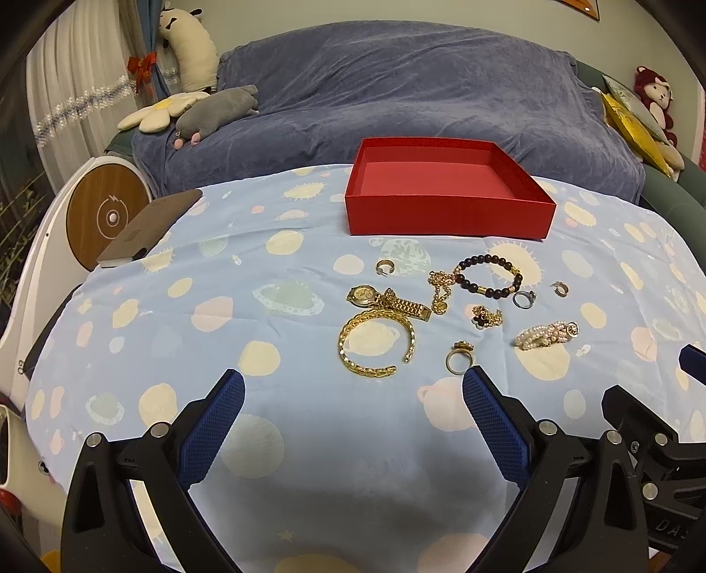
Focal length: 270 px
The camera is separated from the patterned cloth at pixel x=265, y=335 by 22 cm.
The camera sees the jewelry at pixel x=440, y=306 at a depth of 22 cm.
Measured from the camera, the red box at pixel x=446, y=215 is 27 cm away.
The depth of the spot at pixel x=396, y=284 is 24 cm.
For the spot at pixel x=541, y=174 versus the spot at pixel x=339, y=85, the deeper object is the spot at pixel x=339, y=85.
The camera is separated from the spot at pixel x=253, y=79 by 106 cm.
Straight-line distance, the red box at pixel x=446, y=215 to the patterned cloth at pixel x=265, y=335: 21 cm.
